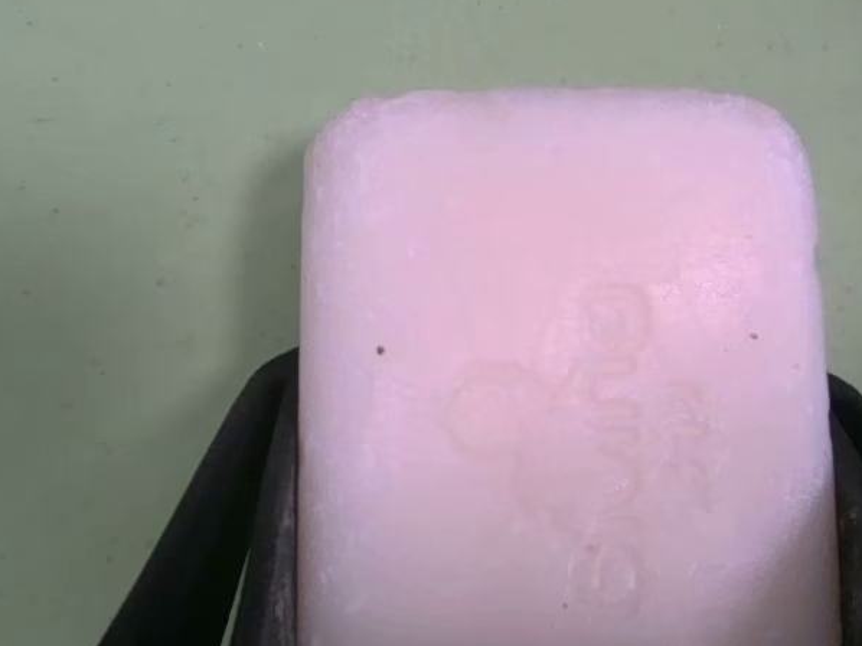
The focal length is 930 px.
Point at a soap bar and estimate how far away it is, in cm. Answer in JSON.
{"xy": [568, 627], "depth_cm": 10.4}
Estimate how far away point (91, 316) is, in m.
0.128
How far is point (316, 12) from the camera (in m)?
0.134
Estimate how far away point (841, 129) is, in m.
0.136
